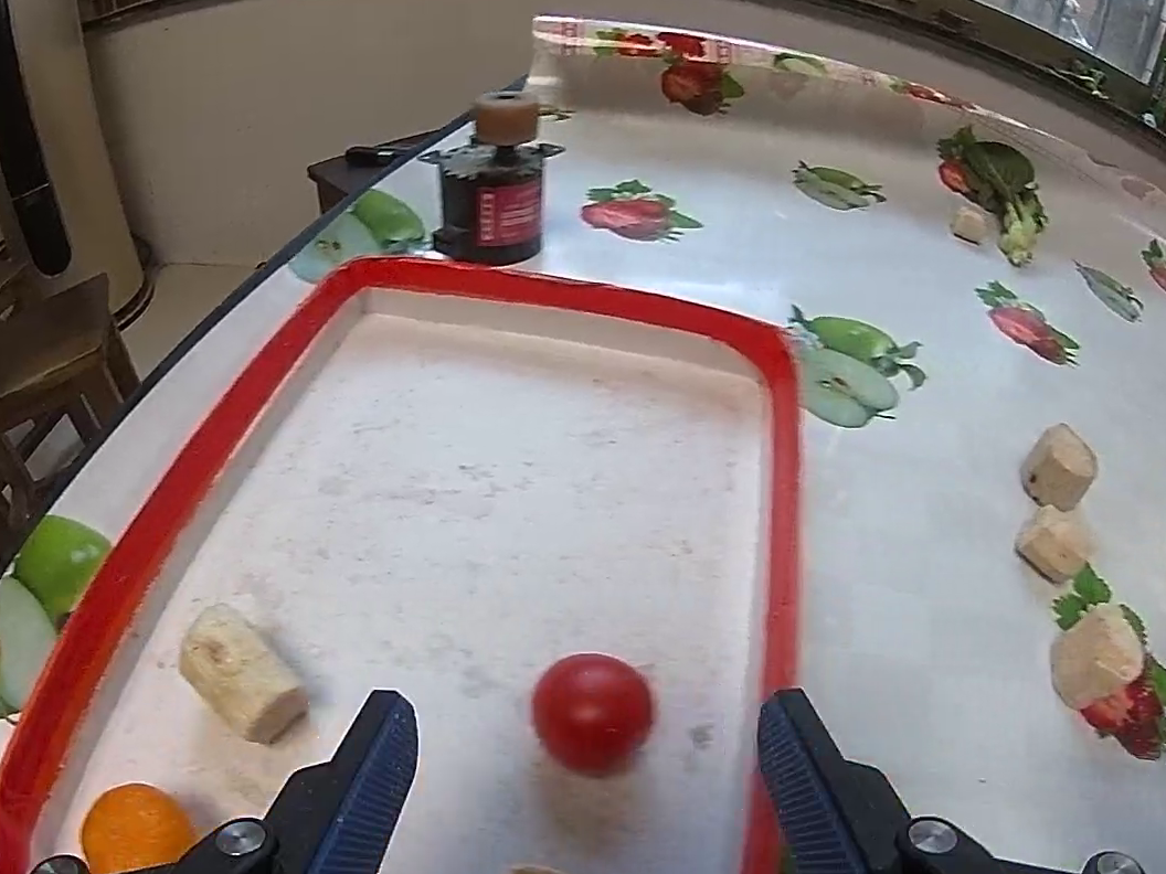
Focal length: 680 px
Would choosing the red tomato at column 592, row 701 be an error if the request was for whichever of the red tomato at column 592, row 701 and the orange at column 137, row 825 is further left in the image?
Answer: yes
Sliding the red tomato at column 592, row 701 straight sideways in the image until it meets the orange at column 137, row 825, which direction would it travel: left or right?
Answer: left
